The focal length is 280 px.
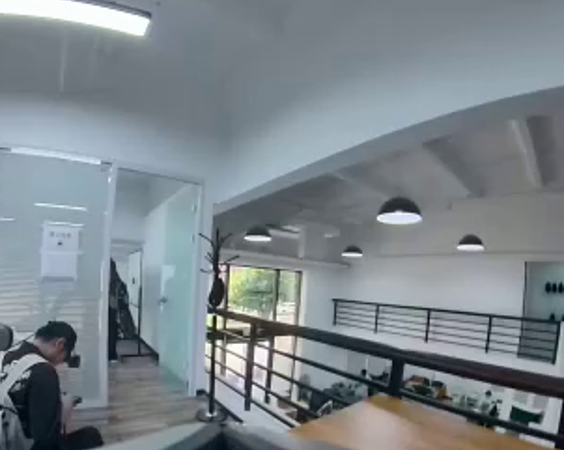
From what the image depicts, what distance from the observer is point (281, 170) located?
2238 mm

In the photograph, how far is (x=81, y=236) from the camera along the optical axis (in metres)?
2.05

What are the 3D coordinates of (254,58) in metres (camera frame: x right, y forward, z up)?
(-0.225, 2.778, 1.702)

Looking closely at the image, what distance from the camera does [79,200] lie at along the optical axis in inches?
81.56

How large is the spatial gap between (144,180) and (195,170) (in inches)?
32.42

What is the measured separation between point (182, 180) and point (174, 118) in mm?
652

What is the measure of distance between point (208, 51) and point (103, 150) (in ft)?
4.45

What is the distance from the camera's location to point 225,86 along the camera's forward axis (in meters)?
3.17

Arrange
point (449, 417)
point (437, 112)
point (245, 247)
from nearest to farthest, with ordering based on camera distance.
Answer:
1. point (449, 417)
2. point (437, 112)
3. point (245, 247)

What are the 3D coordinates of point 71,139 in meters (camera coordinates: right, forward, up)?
(-1.786, 2.082, 0.846)

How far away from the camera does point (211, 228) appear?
113.91 inches

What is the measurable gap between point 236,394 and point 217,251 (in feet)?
4.72

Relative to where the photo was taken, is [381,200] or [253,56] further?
[381,200]

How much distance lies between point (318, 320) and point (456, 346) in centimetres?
353.8

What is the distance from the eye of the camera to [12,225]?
65.73 inches

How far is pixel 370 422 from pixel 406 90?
1.64 metres

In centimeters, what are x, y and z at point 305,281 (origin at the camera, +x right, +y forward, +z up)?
(62.9, 731.3, -144.2)

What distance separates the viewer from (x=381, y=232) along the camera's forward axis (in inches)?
295.15

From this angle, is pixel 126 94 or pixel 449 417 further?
pixel 126 94

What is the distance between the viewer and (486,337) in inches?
211.37

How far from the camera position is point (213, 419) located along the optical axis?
79.69 inches

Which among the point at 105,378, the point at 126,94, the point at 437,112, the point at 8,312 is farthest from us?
the point at 126,94

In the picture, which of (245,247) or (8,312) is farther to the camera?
(245,247)
